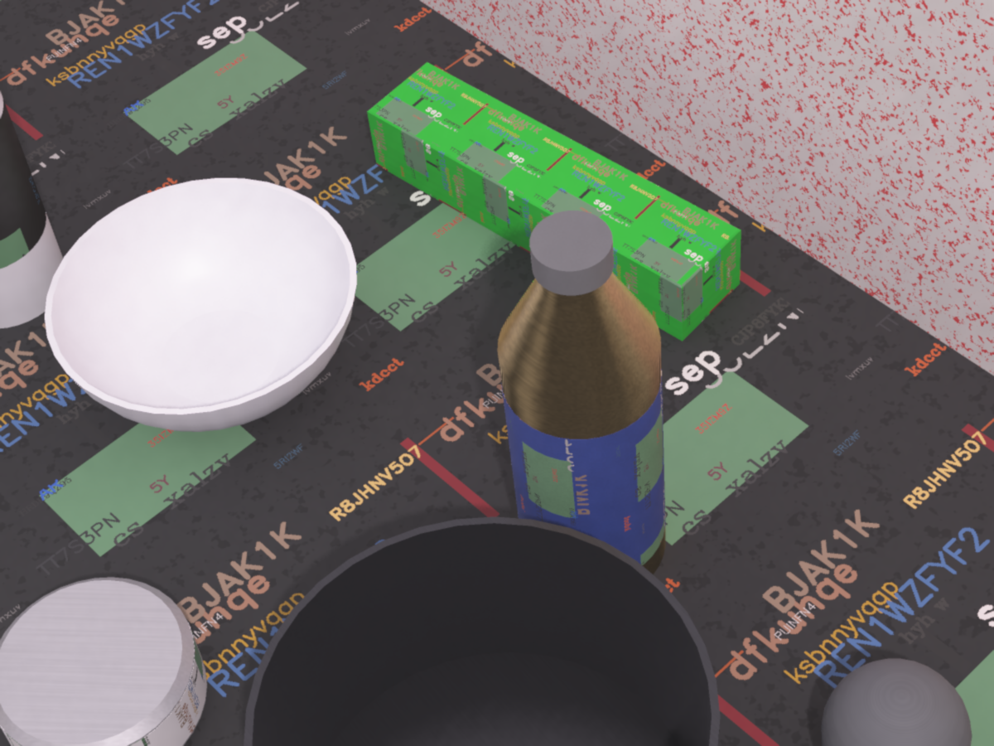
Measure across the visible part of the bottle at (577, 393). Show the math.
Physical size ≈ 6.2 cm
Edge pixels: (502, 396), (662, 391)
Size in pixels = √((662 - 502)² + (396 - 391)²) = 160 px
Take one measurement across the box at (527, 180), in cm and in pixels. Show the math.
Physical size ≈ 20.4 cm
Edge pixels: (383, 98), (728, 295)
Size in pixels = √((728 - 383)² + (295 - 98)²) = 397 px
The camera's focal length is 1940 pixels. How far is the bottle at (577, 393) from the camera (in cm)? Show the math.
Distance = focal length × physical size / size in pixels = 1940 × 6.2 / 160 = 75.2 cm
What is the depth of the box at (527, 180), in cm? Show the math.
Distance = focal length × physical size / size in pixels = 1940 × 20.4 / 397 = 99.7 cm
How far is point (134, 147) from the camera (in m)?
1.030
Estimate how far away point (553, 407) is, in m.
0.727
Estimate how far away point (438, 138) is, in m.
0.959
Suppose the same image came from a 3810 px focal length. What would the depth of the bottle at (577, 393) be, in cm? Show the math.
Distance = focal length × physical size / size in pixels = 3810 × 6.2 / 160 = 147.6 cm
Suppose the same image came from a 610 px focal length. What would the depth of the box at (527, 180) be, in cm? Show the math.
Distance = focal length × physical size / size in pixels = 610 × 20.4 / 397 = 31.3 cm
